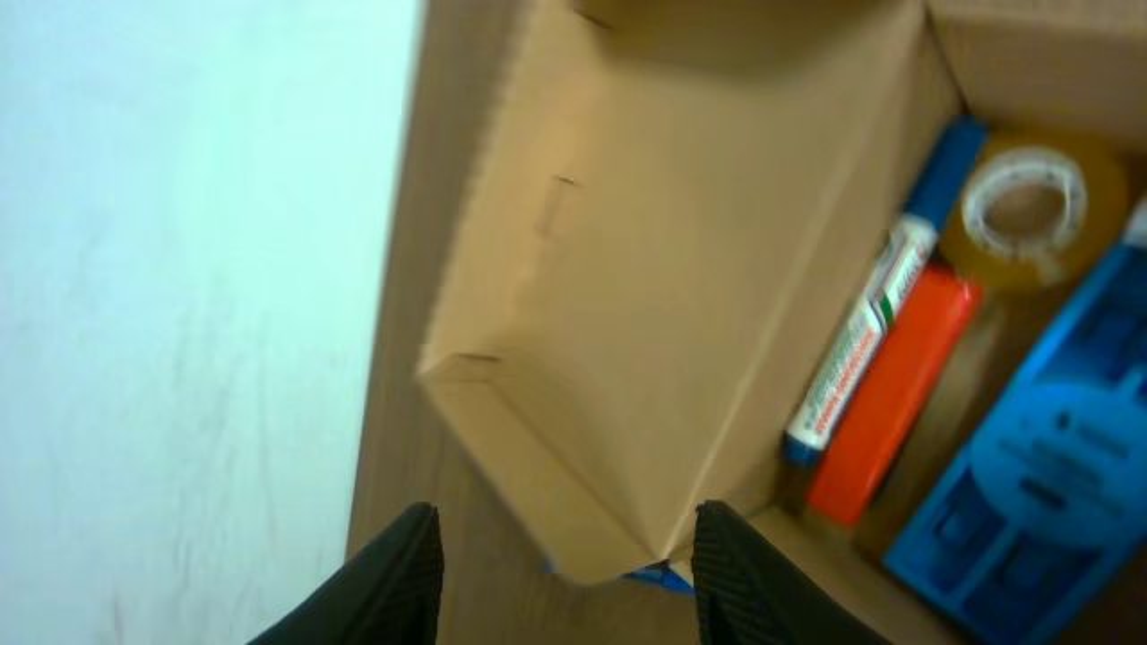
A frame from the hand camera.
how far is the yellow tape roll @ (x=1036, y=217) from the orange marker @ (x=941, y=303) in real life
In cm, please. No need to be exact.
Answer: 5 centimetres
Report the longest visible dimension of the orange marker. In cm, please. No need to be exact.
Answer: 10 centimetres
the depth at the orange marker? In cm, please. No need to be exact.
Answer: 21 centimetres
